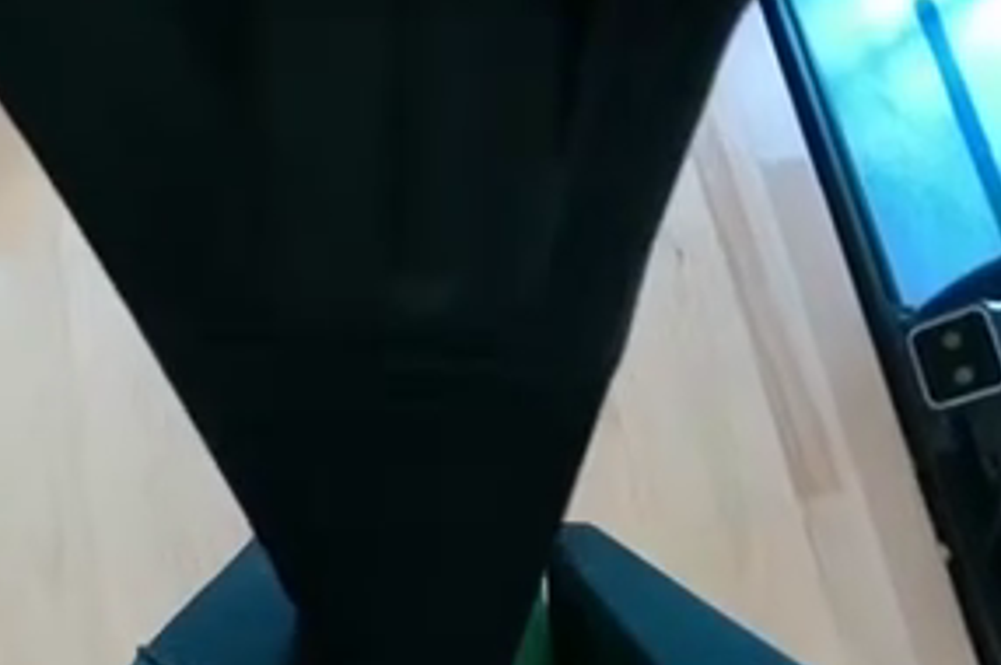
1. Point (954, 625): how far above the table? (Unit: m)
It's 0.000 metres up.
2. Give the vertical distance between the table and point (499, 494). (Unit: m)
Its height is 0.314 metres.
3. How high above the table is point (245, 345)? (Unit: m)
It's 0.318 metres up.
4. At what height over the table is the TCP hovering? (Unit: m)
The tips are 0.275 metres up.
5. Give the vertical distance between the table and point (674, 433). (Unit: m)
It's 0.000 metres up.
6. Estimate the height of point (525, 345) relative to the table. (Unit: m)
Its height is 0.325 metres.
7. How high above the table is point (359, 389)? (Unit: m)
Its height is 0.318 metres.
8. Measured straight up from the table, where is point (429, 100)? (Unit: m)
Its height is 0.334 metres.
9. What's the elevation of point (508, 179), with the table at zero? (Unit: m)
Its height is 0.333 metres.
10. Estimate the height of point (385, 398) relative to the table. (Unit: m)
It's 0.318 metres up.
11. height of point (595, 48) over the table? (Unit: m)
It's 0.339 metres up.
